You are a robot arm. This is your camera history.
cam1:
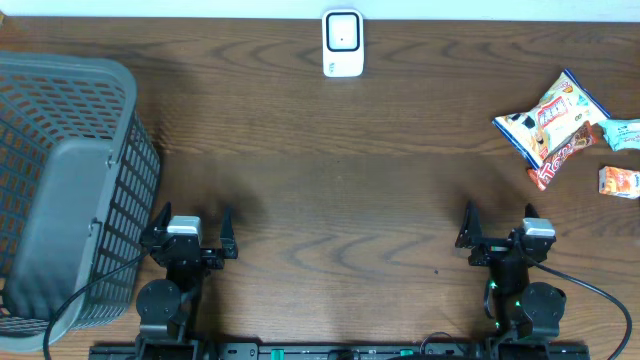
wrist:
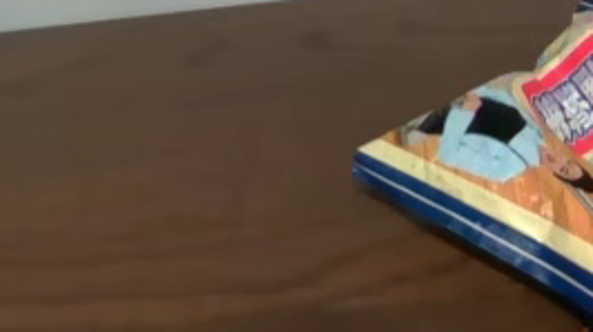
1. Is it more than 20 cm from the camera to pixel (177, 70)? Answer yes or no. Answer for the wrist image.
Yes
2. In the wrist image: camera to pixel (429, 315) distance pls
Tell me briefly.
Maybe 33.0 cm.
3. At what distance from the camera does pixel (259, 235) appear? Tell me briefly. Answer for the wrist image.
Maybe 37.5 cm.
